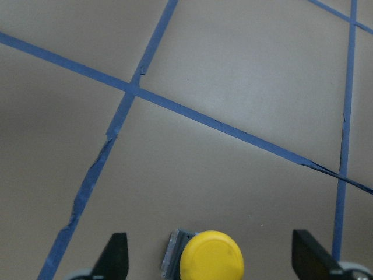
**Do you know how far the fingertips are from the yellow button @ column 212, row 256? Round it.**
1 centimetre

